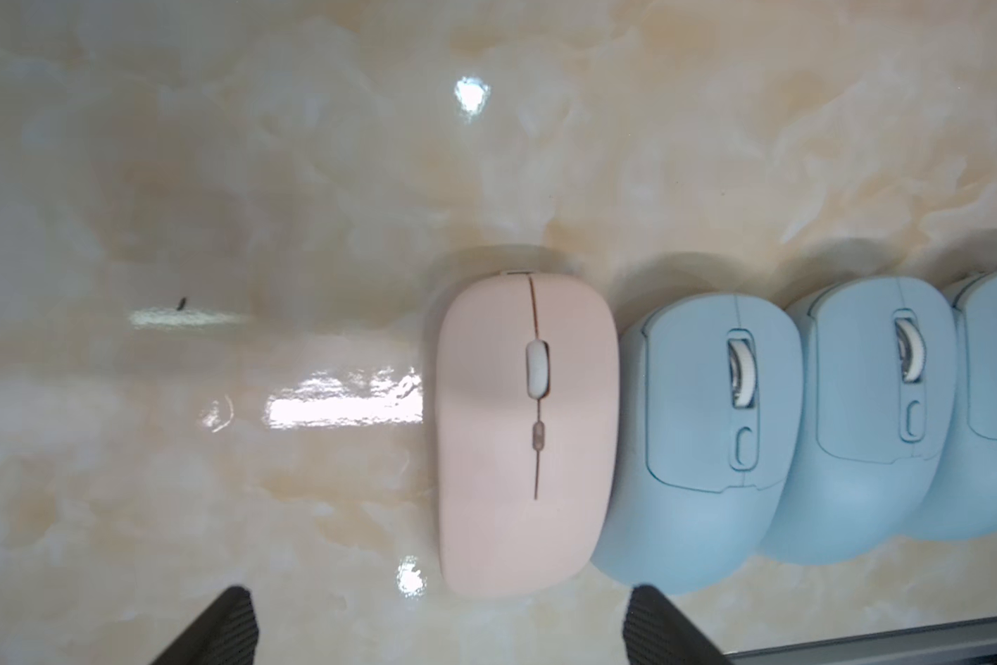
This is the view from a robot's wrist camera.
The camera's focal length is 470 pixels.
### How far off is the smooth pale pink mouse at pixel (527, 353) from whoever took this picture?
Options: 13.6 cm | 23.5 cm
13.6 cm

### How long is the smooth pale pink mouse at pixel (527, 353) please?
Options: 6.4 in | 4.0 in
4.0 in

